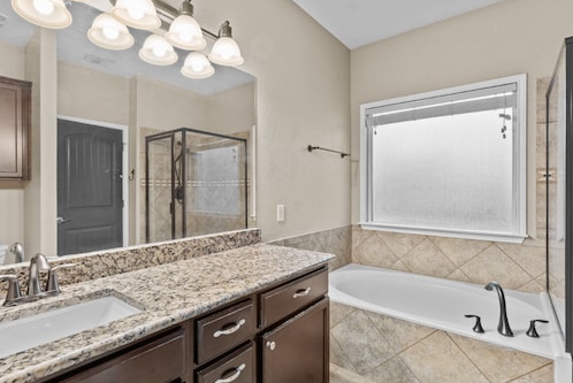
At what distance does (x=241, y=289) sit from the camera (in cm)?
113

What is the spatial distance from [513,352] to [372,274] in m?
1.25

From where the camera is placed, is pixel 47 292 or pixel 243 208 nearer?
pixel 47 292

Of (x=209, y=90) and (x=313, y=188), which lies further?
(x=313, y=188)

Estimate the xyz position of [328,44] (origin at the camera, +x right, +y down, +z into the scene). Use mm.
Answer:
(365, -1314, 2754)

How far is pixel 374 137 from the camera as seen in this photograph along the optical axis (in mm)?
2994

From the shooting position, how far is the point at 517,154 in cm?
235

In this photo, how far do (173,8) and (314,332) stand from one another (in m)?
1.76

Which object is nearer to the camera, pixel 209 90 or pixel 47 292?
pixel 47 292

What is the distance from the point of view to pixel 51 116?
1.09 metres

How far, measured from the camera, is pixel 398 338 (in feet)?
6.34

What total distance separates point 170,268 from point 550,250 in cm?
230

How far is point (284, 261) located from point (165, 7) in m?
1.36

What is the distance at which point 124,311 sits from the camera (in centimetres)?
101

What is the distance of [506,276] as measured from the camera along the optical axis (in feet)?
7.77

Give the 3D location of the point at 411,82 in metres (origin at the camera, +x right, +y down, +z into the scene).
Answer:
(1.09, -0.96, 2.77)

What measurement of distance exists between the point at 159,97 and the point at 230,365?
1224 mm

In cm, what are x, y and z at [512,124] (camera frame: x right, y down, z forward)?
(165, -49, 237)

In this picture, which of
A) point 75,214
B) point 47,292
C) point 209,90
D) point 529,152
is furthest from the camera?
point 529,152

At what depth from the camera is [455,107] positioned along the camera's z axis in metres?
2.59

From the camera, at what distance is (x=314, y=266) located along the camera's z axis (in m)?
1.54

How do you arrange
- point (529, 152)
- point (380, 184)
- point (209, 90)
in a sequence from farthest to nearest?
1. point (380, 184)
2. point (529, 152)
3. point (209, 90)

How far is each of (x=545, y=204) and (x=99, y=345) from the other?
2.68 m
